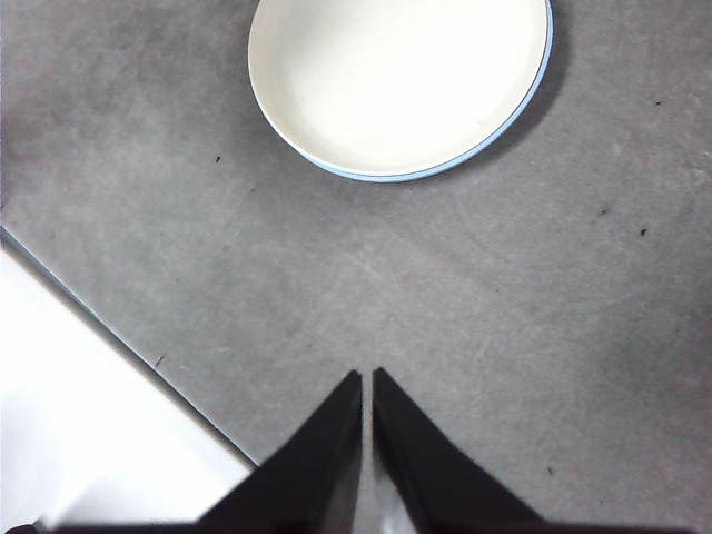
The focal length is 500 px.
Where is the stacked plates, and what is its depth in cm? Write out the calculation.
Pixel: (401, 78)
Opposite edges: (254, 91), (535, 91)
Apparent span = 535 - 254 = 281 px
Actual span ~ 19.0 cm
Distance from the camera = focal length * actual span / apparent span = 500 * 19.0 / 281 = 33.8 cm
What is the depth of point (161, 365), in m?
0.36
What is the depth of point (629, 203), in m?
0.30
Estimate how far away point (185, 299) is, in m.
0.37
